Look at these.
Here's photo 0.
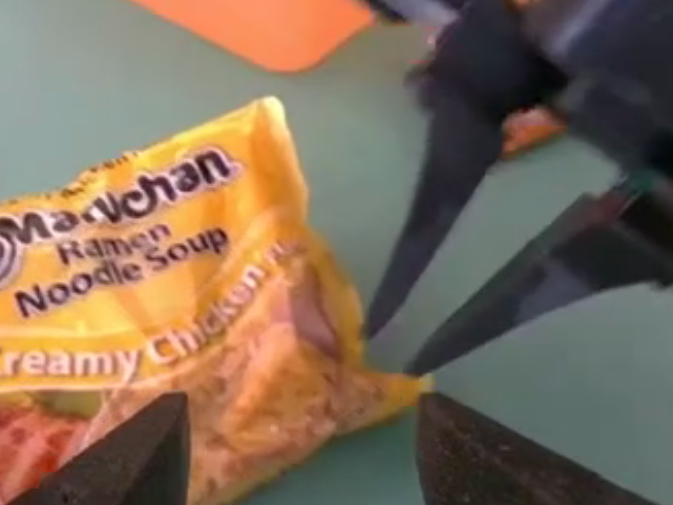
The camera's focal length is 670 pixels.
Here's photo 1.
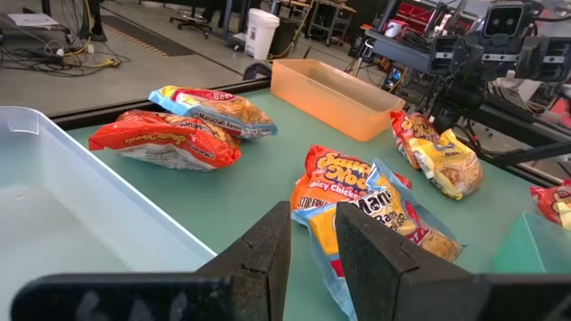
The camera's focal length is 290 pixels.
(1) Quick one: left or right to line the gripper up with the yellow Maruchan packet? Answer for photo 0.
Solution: left
